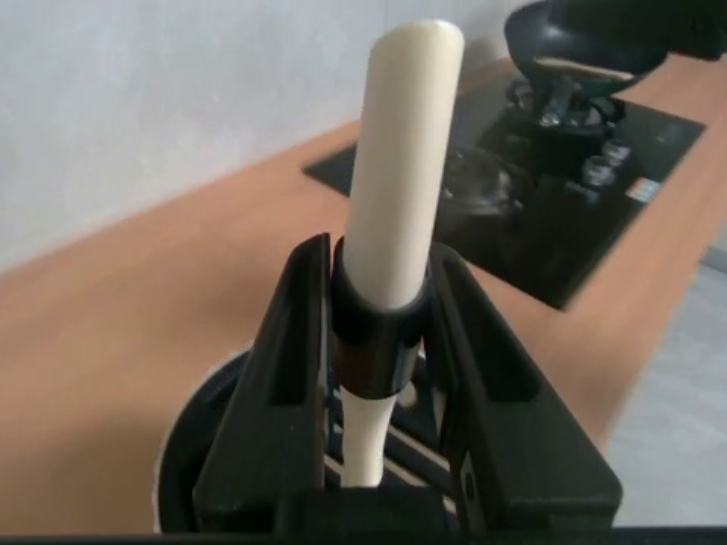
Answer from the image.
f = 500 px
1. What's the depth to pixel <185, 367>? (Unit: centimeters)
About 46.0 cm.
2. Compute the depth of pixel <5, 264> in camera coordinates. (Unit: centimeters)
About 52.0 cm.
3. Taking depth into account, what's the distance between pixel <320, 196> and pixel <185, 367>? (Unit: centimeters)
About 33.2 cm.
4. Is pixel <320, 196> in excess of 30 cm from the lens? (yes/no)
Yes.
